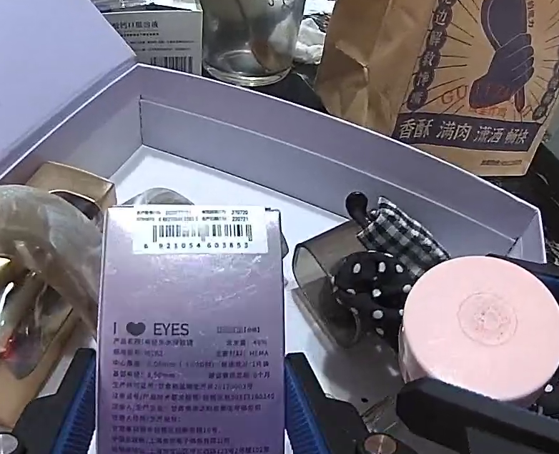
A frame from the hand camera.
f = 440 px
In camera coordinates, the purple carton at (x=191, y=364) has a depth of 11 centimetres.
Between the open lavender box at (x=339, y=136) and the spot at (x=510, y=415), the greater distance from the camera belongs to the open lavender box at (x=339, y=136).
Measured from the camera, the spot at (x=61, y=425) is 8 centimetres away.
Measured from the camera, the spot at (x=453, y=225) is 21 centimetres away.
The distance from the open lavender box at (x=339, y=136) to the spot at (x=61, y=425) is 17 centimetres.
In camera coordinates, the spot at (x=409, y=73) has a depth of 21 centimetres.
